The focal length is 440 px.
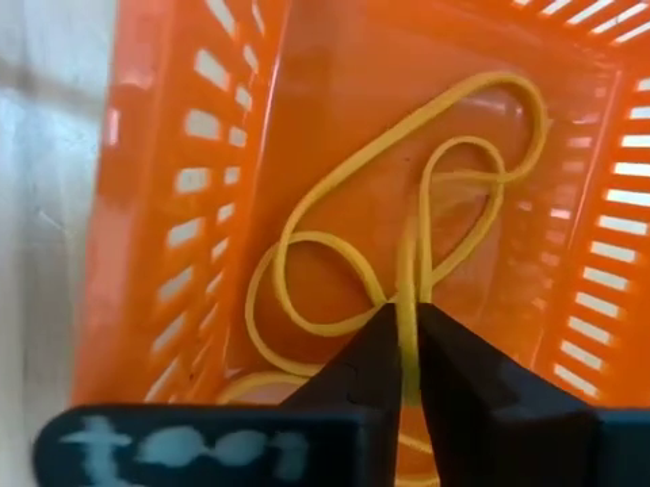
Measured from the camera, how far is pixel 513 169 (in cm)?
10.8

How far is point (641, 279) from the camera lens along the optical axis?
98 millimetres

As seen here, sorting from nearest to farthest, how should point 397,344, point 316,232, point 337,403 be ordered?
point 337,403
point 397,344
point 316,232

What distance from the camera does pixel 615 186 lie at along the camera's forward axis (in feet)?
0.352

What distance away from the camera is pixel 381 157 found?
0.104 m

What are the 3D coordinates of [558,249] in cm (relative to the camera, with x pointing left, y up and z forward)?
(-6.5, -0.2, 11.6)

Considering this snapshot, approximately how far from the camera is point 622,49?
0.334 feet

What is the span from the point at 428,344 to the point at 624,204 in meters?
0.066

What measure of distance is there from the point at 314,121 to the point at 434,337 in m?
0.054

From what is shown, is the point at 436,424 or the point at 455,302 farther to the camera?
the point at 455,302

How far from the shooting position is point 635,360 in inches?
3.82

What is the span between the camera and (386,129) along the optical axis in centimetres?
10.3

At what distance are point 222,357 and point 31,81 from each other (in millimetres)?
68

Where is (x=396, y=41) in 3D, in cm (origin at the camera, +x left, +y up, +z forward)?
(-1.6, 4.6, 9.8)

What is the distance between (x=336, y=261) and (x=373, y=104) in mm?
38

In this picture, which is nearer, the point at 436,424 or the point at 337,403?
the point at 337,403

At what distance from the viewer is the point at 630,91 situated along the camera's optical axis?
10.5 cm
